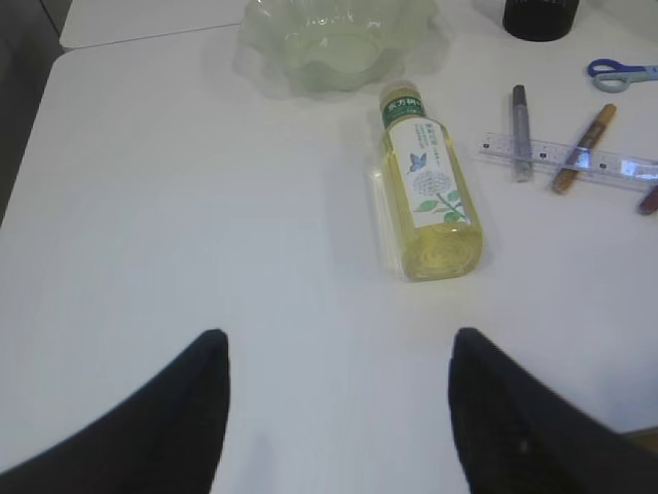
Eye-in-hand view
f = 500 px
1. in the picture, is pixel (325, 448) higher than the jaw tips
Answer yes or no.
No
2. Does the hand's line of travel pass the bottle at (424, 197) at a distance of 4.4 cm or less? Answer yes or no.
No
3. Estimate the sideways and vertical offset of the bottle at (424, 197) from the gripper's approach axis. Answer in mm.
right 68 / down 42
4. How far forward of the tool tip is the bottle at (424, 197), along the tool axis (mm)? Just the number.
269
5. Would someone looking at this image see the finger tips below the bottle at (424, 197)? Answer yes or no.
Yes
